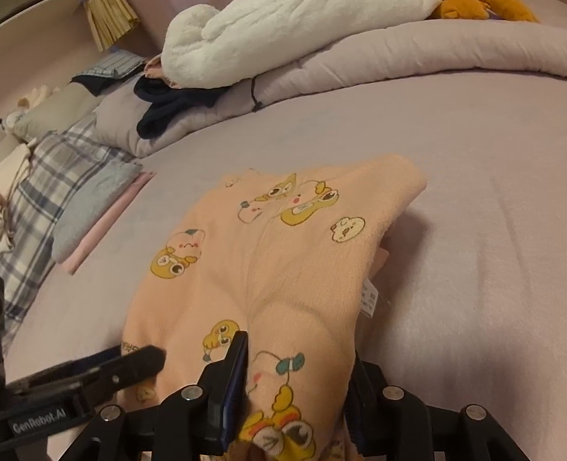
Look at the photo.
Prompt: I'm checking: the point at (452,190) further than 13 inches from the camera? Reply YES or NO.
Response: NO

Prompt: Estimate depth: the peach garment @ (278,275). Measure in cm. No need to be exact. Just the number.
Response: 10

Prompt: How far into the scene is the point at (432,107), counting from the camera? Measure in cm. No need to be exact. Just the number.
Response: 25

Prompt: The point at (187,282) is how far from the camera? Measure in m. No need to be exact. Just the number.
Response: 0.17

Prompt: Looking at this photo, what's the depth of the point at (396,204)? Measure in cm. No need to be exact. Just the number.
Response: 10

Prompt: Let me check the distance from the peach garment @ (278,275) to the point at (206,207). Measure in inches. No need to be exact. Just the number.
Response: 5

